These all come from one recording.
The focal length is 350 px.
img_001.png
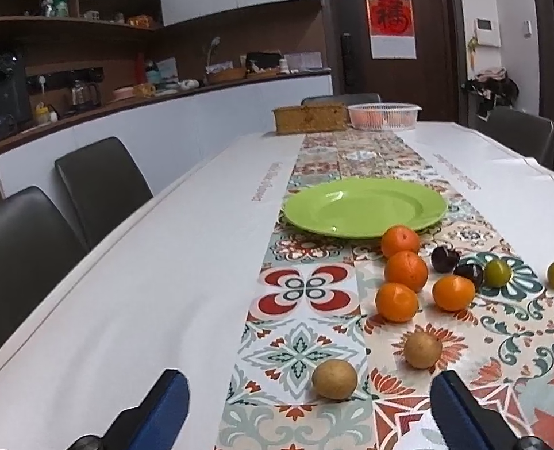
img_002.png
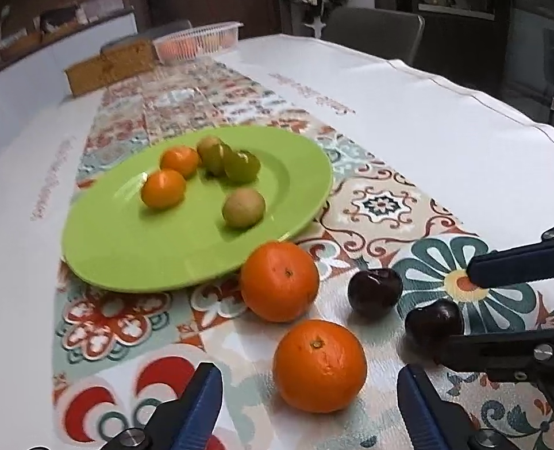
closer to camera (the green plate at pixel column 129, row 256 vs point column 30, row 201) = The green plate at pixel column 129, row 256.
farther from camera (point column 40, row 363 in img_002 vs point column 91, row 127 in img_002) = Point column 91, row 127 in img_002.
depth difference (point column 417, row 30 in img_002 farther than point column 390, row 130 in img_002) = 23.4 cm.
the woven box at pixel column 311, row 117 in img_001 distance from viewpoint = 119.2 cm.
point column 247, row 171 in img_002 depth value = 27.6 cm.
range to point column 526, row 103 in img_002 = 110.6 cm.
